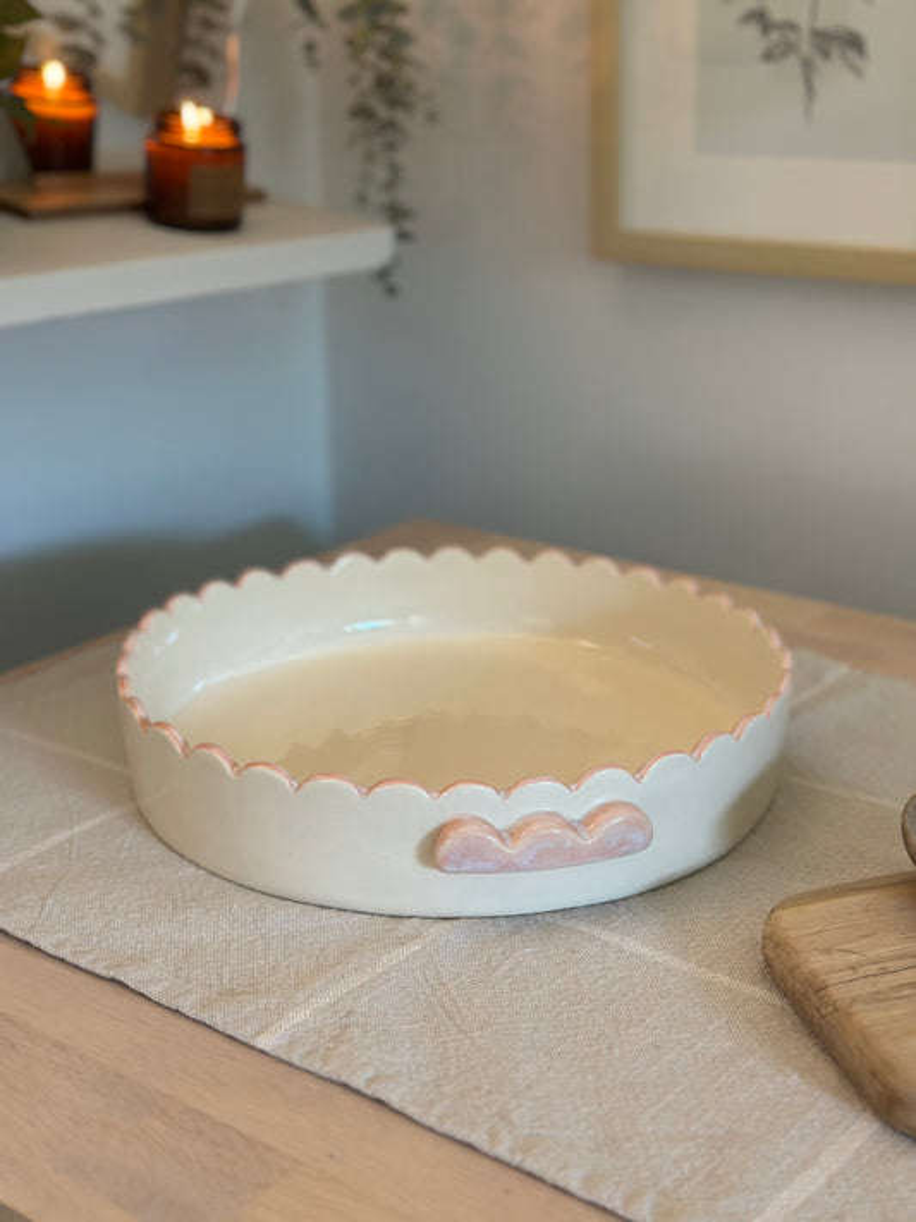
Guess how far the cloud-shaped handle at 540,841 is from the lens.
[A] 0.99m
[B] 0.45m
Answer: [A] 0.99m
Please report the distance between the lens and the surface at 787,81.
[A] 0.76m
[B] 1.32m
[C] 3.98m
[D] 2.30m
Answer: [B] 1.32m
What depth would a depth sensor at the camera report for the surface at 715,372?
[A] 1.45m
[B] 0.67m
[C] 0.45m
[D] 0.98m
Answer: [A] 1.45m
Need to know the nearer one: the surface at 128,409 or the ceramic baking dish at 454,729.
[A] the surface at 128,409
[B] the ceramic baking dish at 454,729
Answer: [B] the ceramic baking dish at 454,729
